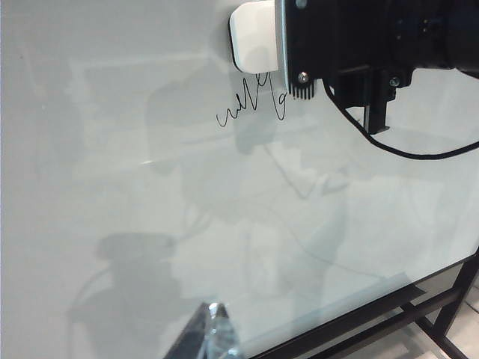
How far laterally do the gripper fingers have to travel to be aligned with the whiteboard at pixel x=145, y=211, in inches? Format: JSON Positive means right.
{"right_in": -4.2}
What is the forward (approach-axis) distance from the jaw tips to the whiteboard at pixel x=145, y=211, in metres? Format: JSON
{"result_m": 0.255}
